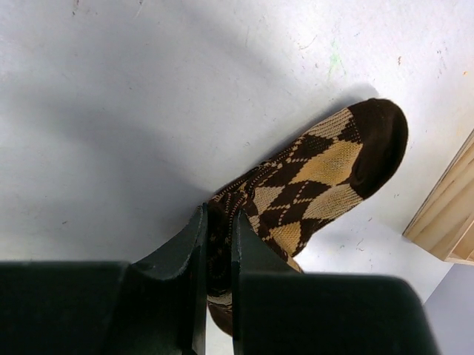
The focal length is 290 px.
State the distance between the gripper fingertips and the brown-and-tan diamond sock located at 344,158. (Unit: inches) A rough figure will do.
3
